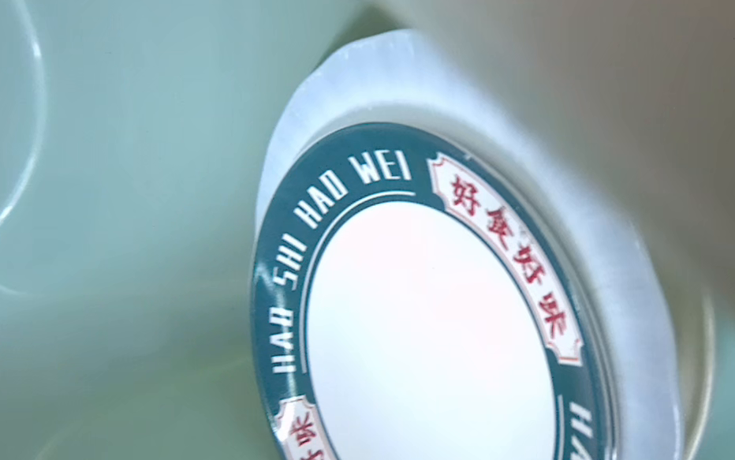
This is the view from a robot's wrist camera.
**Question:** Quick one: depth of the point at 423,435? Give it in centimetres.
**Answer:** 19 centimeters

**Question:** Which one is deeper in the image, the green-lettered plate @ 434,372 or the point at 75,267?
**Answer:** the point at 75,267

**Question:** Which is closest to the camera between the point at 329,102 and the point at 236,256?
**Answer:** the point at 329,102

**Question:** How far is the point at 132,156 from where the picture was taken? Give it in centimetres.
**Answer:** 22 centimeters

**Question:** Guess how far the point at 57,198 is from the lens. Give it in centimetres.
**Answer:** 22 centimeters

